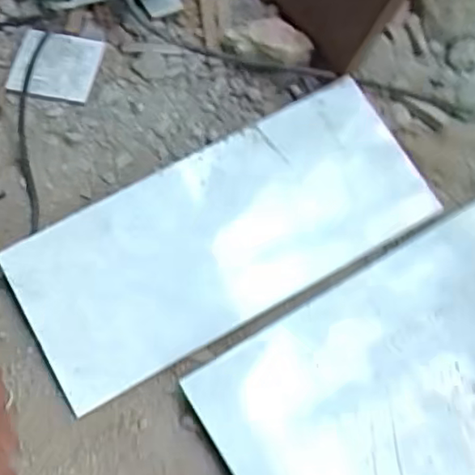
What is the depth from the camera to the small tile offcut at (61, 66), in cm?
65.5
